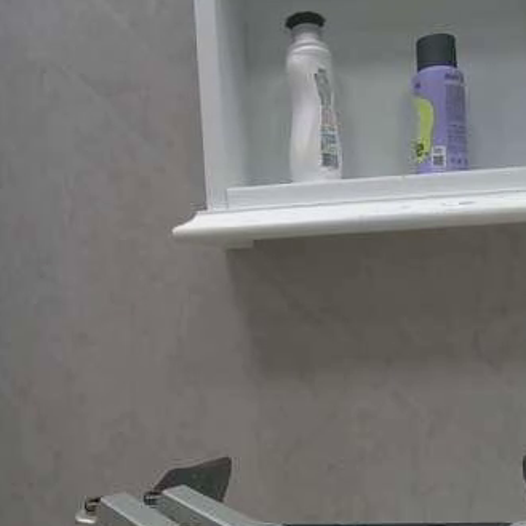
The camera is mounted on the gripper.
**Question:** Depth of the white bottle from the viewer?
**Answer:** 395 mm

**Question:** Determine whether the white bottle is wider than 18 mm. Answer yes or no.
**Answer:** yes

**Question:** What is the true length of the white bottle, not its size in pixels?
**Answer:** 112 mm

